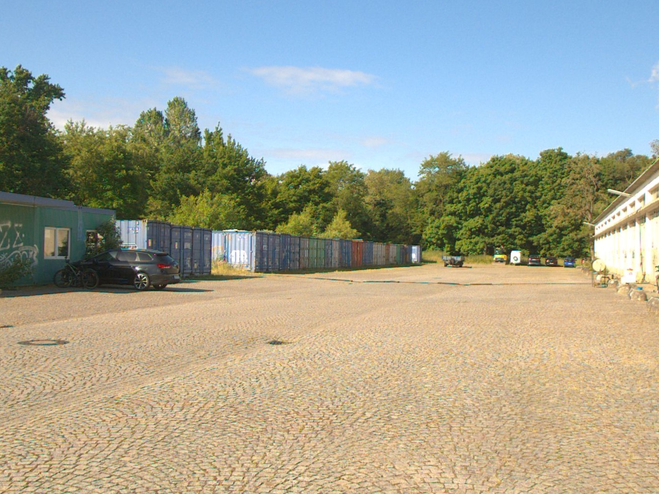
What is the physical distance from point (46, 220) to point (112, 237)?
4.27 metres

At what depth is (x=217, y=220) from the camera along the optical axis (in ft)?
209

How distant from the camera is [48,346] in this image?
12.4 meters

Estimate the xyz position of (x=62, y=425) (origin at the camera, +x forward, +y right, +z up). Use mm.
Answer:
(7274, -2469, -1566)

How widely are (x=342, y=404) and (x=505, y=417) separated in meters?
1.69

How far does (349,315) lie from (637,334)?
7.87m

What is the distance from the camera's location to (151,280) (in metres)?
28.6

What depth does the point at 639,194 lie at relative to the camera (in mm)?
47646

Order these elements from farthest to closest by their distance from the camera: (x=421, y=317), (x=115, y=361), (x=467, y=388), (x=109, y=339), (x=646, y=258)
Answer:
1. (x=646, y=258)
2. (x=421, y=317)
3. (x=109, y=339)
4. (x=115, y=361)
5. (x=467, y=388)

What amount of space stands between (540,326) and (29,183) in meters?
50.4

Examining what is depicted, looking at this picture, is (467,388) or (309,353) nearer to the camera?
(467,388)

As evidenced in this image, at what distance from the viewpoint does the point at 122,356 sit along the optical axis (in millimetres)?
11677

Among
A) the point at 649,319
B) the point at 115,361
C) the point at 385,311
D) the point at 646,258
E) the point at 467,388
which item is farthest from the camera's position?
the point at 646,258

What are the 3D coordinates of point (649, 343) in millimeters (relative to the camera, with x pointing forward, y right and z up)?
(13530, 5412, -1553)

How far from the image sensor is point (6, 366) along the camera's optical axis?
10.4 m

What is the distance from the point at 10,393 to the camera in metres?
8.65

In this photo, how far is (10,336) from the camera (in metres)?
13.8

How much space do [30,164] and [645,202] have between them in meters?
42.8

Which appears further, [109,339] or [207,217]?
[207,217]

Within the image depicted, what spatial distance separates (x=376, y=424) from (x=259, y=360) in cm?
487

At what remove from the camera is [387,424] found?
7084 millimetres

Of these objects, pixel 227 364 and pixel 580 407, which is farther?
pixel 227 364

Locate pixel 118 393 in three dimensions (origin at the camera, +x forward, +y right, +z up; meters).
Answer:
(8.99, -2.41, -1.59)
